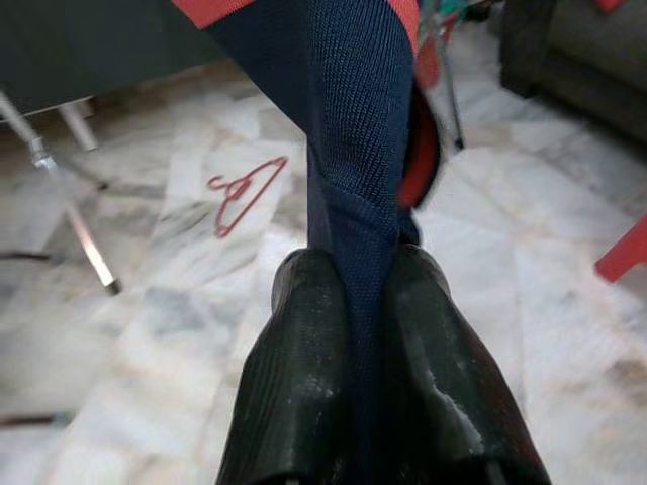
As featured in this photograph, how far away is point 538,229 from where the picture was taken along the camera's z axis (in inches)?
40.58

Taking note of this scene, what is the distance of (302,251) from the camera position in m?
0.08

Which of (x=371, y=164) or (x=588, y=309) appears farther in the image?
(x=588, y=309)

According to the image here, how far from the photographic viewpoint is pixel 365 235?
0.242 ft

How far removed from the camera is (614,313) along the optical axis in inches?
34.46

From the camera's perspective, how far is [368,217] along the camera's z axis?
7.4 cm

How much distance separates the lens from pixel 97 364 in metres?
0.89

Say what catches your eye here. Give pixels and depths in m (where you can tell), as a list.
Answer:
- thin red hanger [244, 191]
- navy cloth [354, 151]: 0.075 m

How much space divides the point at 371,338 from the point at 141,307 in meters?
1.02

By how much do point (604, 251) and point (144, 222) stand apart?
1203 mm

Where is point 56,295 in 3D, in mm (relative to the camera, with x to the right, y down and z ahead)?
(-679, 135, 1016)

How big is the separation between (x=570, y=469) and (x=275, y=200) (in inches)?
35.52

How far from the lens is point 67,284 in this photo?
1.04 metres

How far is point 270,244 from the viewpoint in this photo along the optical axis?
1075 mm

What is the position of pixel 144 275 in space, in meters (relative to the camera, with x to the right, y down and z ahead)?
(-0.469, 0.086, 1.041)

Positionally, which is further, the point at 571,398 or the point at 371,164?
the point at 571,398

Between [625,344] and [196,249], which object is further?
[196,249]

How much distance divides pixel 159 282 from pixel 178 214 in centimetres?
23.8
